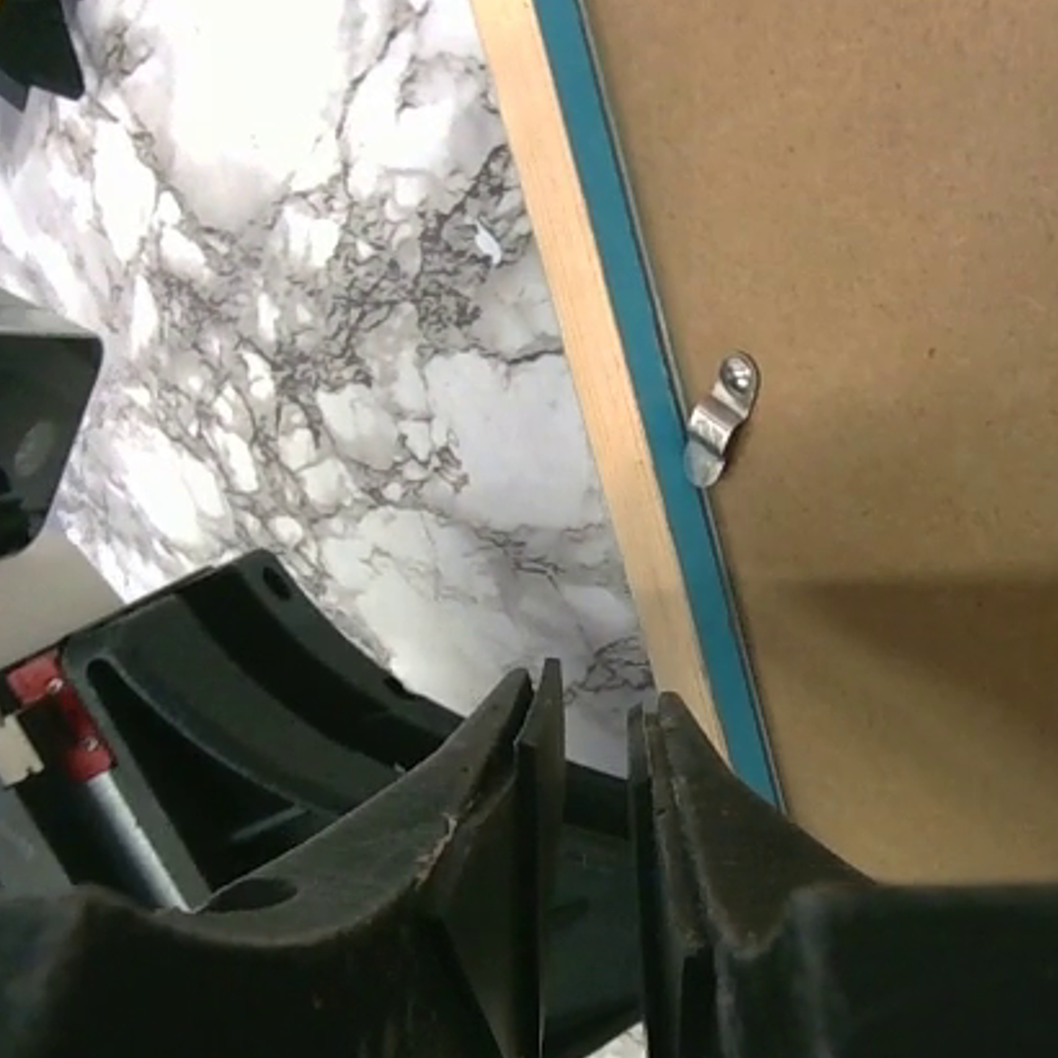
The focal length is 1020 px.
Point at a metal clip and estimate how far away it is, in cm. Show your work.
Location: (731, 401)
Edge pixels: (689, 479), (747, 358)
Apparent size = √((747 − 689)² + (479 − 358)²) = 134 px
Physical size ≈ 2.2 cm
Distance = focal length × physical size ÷ apparent size = 1020 × 2.2 ÷ 134 = 16.7 cm
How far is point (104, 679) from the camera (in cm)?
14.8
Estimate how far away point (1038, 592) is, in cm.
12.9
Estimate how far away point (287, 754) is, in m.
0.156
